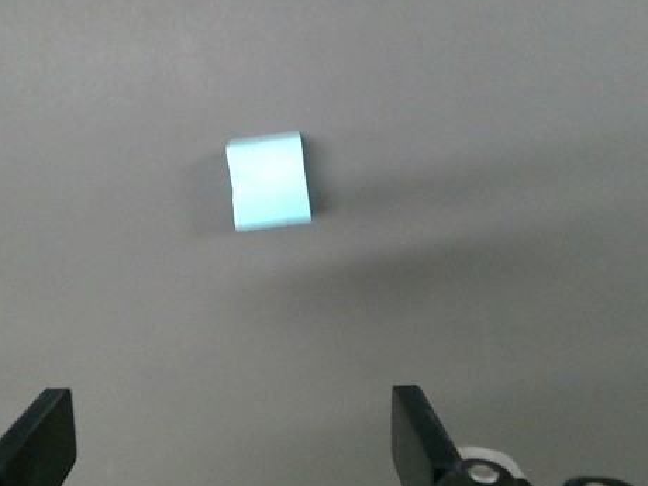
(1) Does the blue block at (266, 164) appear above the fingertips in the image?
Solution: Yes.
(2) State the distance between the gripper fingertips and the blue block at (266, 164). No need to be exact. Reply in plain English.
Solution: The gap from the gripper tips to the blue block at (266, 164) is around 26 cm.
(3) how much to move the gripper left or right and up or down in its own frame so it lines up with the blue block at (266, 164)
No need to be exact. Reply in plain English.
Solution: In the gripper's own frame, pointing the fingers straight at the blue block at (266, 164) calls for a shift of 1 cm right and 8 cm up.
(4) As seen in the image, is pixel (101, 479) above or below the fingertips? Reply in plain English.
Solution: In the image, pixel (101, 479) is below the fingertips.
